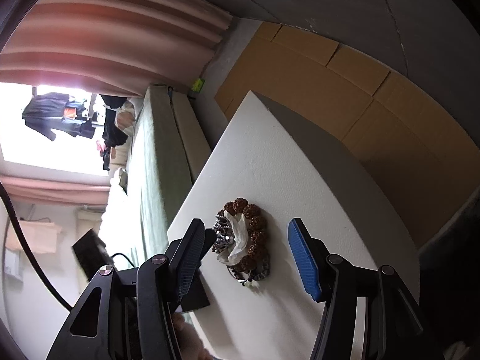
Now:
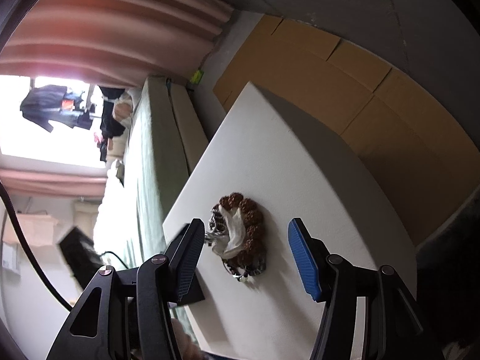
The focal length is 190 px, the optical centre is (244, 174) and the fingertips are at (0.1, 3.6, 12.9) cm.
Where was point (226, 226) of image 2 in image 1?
[232, 231]
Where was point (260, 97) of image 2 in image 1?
[262, 105]
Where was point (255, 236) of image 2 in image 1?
[258, 241]
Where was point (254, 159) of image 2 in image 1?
[256, 165]
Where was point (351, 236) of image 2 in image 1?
[352, 237]
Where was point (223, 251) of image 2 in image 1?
[228, 256]
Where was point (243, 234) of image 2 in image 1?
[247, 239]
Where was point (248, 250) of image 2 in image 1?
[251, 255]
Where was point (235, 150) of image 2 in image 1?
[238, 158]
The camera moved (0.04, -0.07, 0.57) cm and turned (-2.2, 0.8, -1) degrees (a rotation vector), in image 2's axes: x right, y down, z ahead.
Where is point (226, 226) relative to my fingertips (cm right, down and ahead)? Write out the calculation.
In image 1: (232, 231)
Lens distortion: small
Corrected for the turn = (232, 231) rotated by (2.2, -0.8, 1) degrees = (229, 223)
Parallax in x = 229 - 226 = 3 px, too small to triangulate
Depth ≈ 22.7 cm
Right of the camera ≈ -2.2 cm
Down from the camera ≈ 6.4 cm
From the fingertips = (right, down, depth) - fingertips = (-2.2, 6.4, 22.7) - (0.1, 3.6, 12.9) = (-2.3, 2.8, 9.8) cm
Between the fingers? no
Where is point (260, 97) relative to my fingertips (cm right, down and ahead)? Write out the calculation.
In image 1: (262, 105)
Lens distortion: small
Corrected for the turn = (262, 105) rotated by (2.2, -0.8, 1) degrees = (261, 97)
Parallax in x = 261 - 260 = 1 px, too small to triangulate
Depth ≈ 22.6 cm
Right of the camera ≈ 2.1 cm
Down from the camera ≈ -9.7 cm
From the fingertips = (right, down, depth) - fingertips = (2.1, -9.7, 22.6) - (0.1, 3.6, 12.9) = (2.0, -13.3, 9.7) cm
Between the fingers? no
